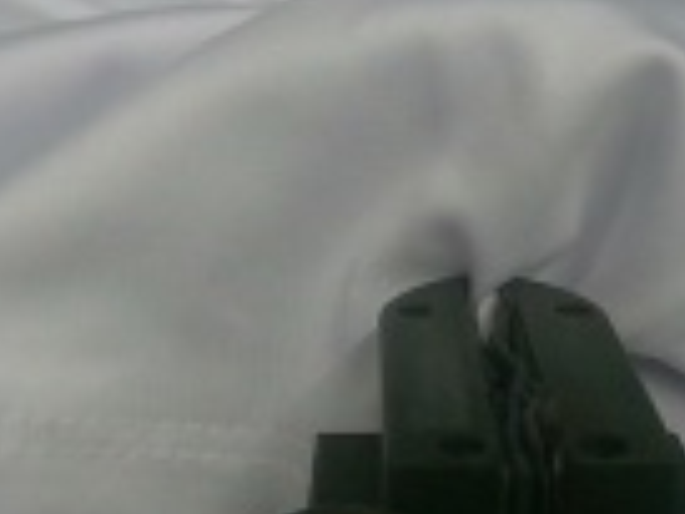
A string stretched from the surface at x=460, y=264 to the surface at x=7, y=430 would measure 5 cm.
The distance between the lens and the white fabric @ x=501, y=148 is 10 cm.
distance from the white fabric @ x=501, y=148 to the surface at x=47, y=32 is roughly 6 cm
The surface at x=481, y=506 sits 8 cm from the camera.
The surface at x=596, y=42 sits 10 cm from the camera.
